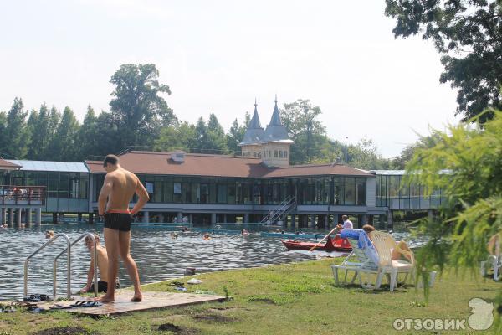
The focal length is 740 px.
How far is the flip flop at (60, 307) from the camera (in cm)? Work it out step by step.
Endpoints: (50, 307), (71, 307)
True size: about 25.2 cm
Size in the image = 71 - 50 = 21 px
Depth = focal length * true size / size in the image = 740 * 25.2 / 21 = 888.0 cm
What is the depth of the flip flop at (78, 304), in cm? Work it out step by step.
Endpoints: (70, 304), (85, 302)
True size: about 17.6 cm
Size in the image = sqrt((85 - 70)^2 + (304 - 302)^2) = 15 px
Depth = focal length * true size / size in the image = 740 * 17.6 / 15 = 868.3 cm
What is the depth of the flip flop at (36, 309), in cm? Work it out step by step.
Endpoints: (26, 309), (45, 309)
True size: about 22.1 cm
Size in the image = 45 - 26 = 19 px
Depth = focal length * true size / size in the image = 740 * 22.1 / 19 = 860.7 cm
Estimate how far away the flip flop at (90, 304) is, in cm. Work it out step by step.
Endpoints: (79, 305), (102, 303)
True size: about 28.3 cm
Size in the image = sqrt((102 - 79)^2 + (305 - 303)^2) = 23 px
Depth = focal length * true size / size in the image = 740 * 28.3 / 23 = 910.5 cm
